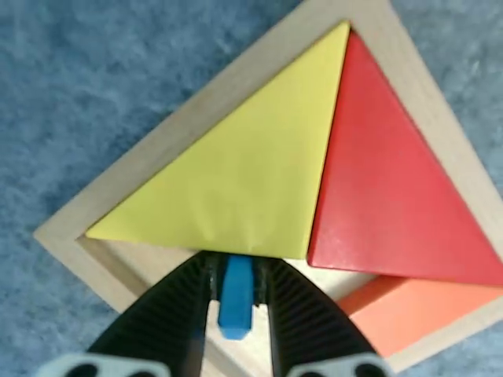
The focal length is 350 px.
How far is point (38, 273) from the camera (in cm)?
12.7
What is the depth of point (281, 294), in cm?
9.8
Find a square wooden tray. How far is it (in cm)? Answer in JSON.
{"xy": [70, 235], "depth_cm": 11.3}
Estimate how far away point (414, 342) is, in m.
0.123
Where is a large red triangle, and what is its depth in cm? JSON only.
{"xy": [385, 180], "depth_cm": 10.2}
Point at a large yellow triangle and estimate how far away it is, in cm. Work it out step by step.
Position in the image: (236, 173)
Edges: (214, 127), (308, 242)
Apparent size = √((308 - 214)² + (242 - 127)²) = 149 px
True size ≈ 4.5 cm
Distance from the camera = focal length × true size / apparent size = 350 × 4.5 / 149 = 10.6 cm
